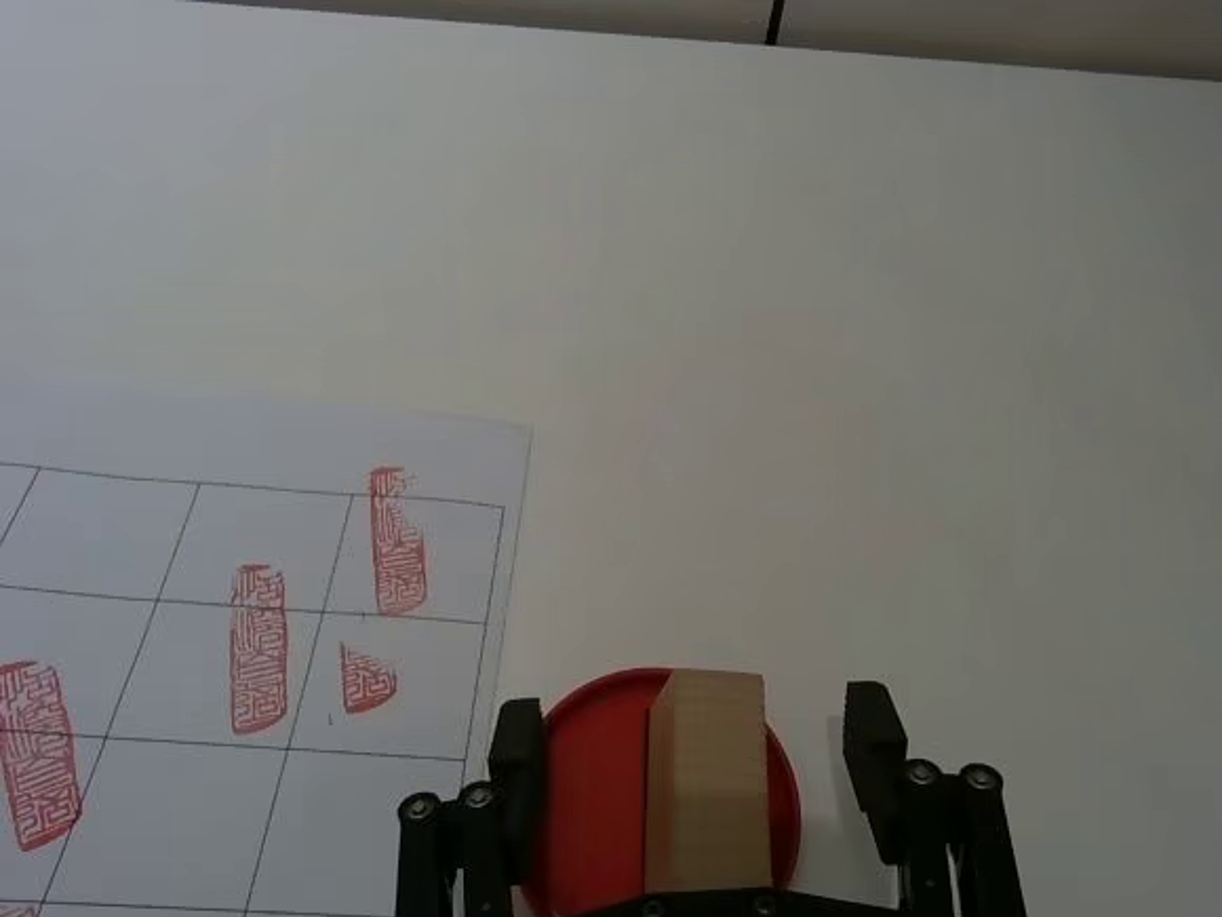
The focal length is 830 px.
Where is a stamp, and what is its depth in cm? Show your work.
Pixel: (260, 637)
Edge pixels: (259, 563), (259, 730)
Apparent size = 730 - 563 = 167 px
True size ≈ 4.3 cm
Distance from the camera = focal length · true size / apparent size = 830 · 4.3 / 167 = 21.4 cm
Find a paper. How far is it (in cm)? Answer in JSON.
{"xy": [255, 591], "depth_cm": 21.0}
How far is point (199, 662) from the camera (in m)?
0.20
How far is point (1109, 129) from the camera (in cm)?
32.9
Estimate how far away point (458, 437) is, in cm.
23.8
